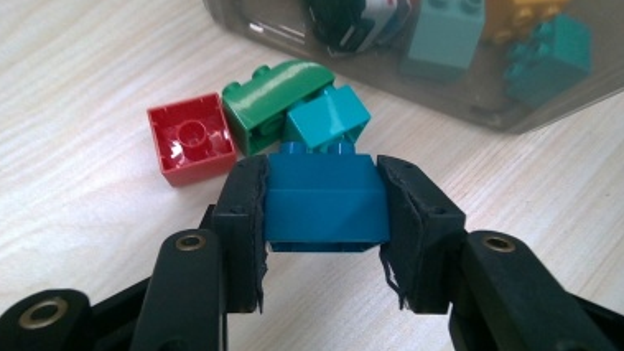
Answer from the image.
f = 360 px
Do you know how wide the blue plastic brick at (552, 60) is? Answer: approx. 3.6 centimeters
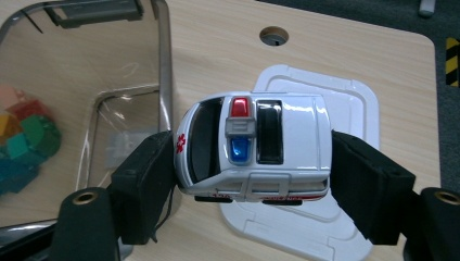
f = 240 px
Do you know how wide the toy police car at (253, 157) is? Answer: approx. 5.6 centimeters
